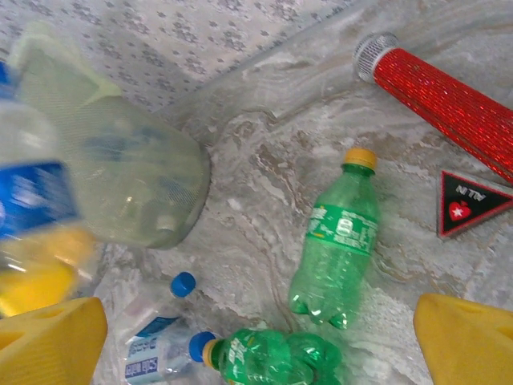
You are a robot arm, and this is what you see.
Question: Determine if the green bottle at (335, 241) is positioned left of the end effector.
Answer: No

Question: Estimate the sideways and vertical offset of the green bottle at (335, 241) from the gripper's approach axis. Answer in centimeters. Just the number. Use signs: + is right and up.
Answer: [6.3, -7.4]

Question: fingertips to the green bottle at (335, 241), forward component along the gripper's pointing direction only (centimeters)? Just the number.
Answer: 14.6

